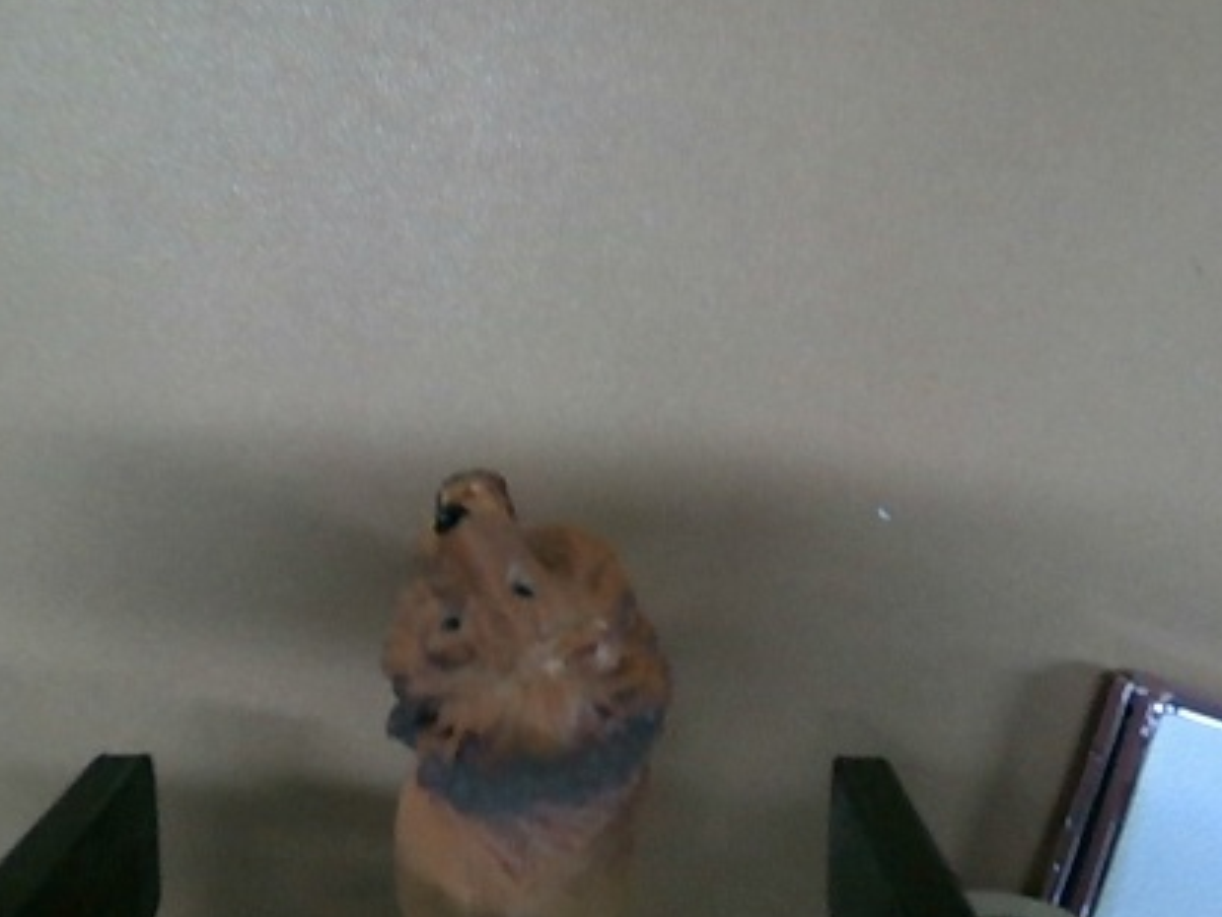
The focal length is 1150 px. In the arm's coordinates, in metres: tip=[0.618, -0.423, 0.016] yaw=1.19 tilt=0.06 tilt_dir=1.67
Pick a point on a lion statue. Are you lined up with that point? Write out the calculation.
Lion statue: pixel (516, 811)
Going straight down, the gripper lands at: (496, 783)
Error right in the picture ~ 0.003 m
Error up in the picture ~ 0.009 m, ignoring height (the point only appears below the landing spot because of the viewpoint)
Picture right, in the arm's axes = (cos(yaw), sin(yaw)) = (cos(1.19), sin(1.19)) = (0.372, 0.928)
Picture up, in the arm's axes = (-sin(yaw), cos(yaw)) = (-0.928, 0.372)
Move = error right * picture right + error up * picture up = 0.003 * (0.372, 0.928) + 0.009 * (-0.928, 0.372) = (-0.007, 0.006) m
New position = tip + move = (0.618, -0.423) + (-0.007, 0.006) = (0.611, -0.417) m
Length of the move = sqrt((-0.007)**2 + 0.006**2) = 0.009 m
Lined up (within 0.02 m)? 0.009 < 0.02, so yes
